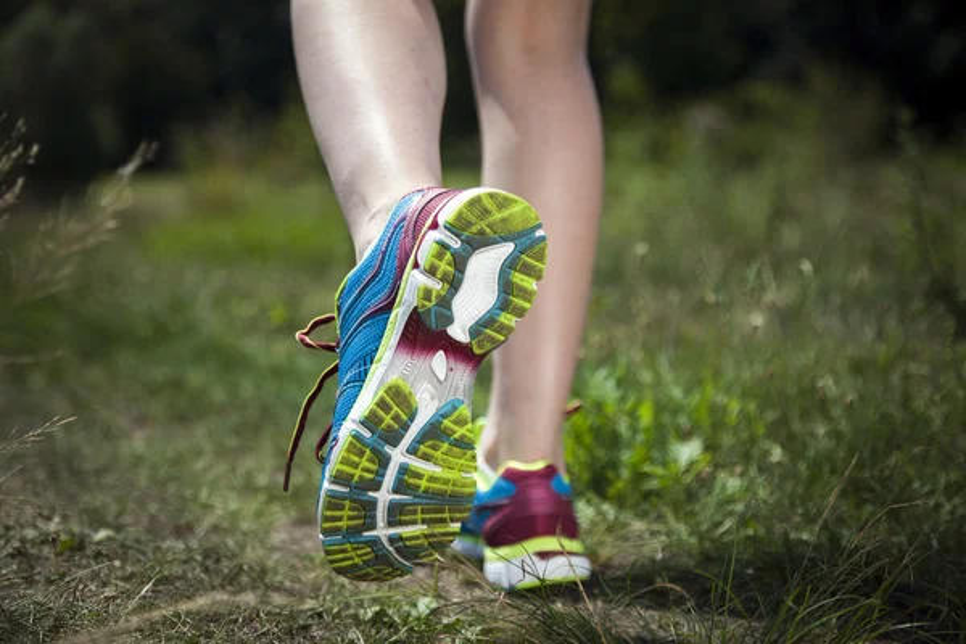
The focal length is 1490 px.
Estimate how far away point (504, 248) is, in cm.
90.9
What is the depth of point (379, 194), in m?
0.94
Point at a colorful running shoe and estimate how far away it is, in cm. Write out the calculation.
Pixel: (414, 372)
Opposite edges: (353, 578), (475, 189)
Apparent size = √((475 − 353)² + (578 − 189)²) = 408 px
True size ≈ 25.0 cm
Depth = focal length × true size ÷ apparent size = 1490 × 25.0 ÷ 408 = 91.3 cm
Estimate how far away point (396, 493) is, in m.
0.91
